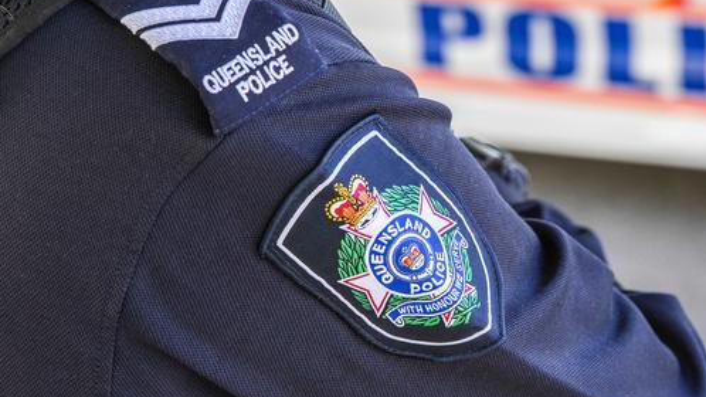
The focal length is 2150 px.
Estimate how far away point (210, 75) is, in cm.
81.3
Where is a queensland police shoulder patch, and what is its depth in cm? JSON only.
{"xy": [390, 248], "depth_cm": 83.5}
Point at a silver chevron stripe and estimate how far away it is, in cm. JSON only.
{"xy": [194, 17], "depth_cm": 82.6}
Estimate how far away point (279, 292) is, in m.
0.834
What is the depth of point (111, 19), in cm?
82.6
